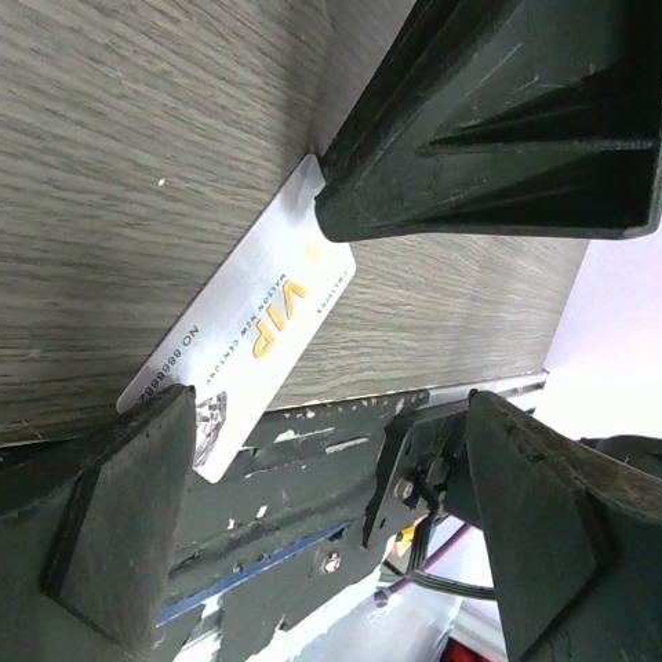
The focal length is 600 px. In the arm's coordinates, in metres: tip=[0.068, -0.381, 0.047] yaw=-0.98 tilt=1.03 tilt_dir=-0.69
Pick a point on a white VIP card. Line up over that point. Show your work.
White VIP card: at (229, 350)
Spot straight below the gripper: (227, 362)
Error right in the picture: about 0.002 m
Error up in the picture: about 0.002 m
Picture right, in the arm's axes = (cos(yaw), sin(yaw)) = (cos(-0.98), sin(-0.98)) = (0.557, -0.830)
Picture up, in the arm's axes = (-sin(yaw), cos(yaw)) = (0.830, 0.557)
Move = error right * picture right + error up * picture up = 0.002 * (0.557, -0.830) + 0.002 * (0.830, 0.557) = (0.003, -0.001) m
Target = tip + move = (0.068, -0.381) + (0.003, -0.001) = (0.071, -0.382) m
Distance to move = sqrt(0.003^2 + (-0.001)^2) = 0.003 m
Lined up to begin with (within 0.02 m)? 0.003 < 0.02, so yes
